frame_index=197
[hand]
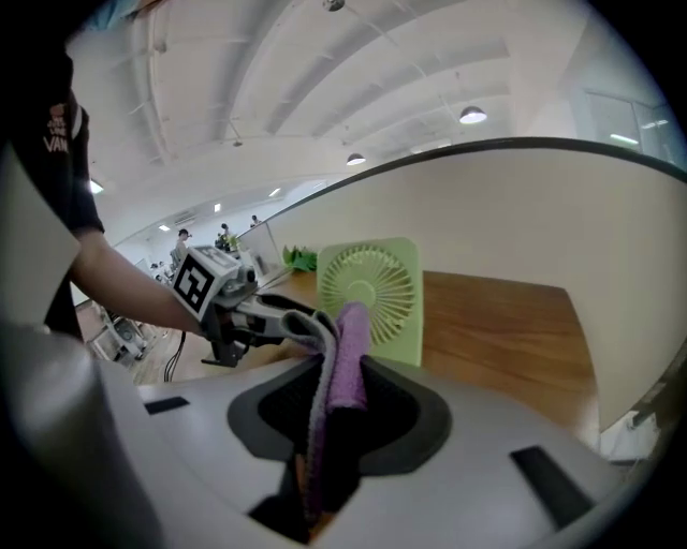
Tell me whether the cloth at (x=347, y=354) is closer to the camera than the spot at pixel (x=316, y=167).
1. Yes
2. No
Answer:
1
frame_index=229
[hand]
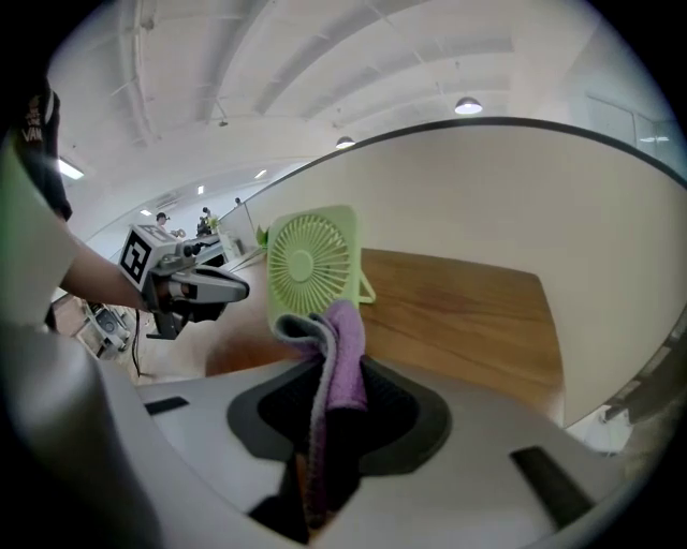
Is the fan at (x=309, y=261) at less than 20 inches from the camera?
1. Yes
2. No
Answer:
1
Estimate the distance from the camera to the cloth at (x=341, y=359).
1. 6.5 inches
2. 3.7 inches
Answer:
2
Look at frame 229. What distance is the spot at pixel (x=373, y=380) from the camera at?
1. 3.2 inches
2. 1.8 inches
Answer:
1
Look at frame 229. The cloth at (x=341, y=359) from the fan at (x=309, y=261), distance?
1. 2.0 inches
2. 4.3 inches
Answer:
2
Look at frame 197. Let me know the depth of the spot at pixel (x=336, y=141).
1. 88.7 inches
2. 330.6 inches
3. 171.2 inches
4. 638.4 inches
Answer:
3
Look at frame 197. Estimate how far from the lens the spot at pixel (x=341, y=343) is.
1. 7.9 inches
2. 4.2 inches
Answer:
2
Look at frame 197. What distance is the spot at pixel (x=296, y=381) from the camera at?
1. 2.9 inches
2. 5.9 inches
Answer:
1
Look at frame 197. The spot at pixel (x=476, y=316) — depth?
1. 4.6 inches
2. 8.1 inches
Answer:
2
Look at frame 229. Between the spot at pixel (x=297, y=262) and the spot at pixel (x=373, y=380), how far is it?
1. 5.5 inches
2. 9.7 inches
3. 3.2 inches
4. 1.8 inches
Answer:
1
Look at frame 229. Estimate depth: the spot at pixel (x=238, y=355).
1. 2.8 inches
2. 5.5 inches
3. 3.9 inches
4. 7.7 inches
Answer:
4
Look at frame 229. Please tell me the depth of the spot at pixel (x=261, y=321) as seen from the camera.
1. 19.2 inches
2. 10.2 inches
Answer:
2
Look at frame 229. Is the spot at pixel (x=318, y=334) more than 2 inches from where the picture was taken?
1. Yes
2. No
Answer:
1
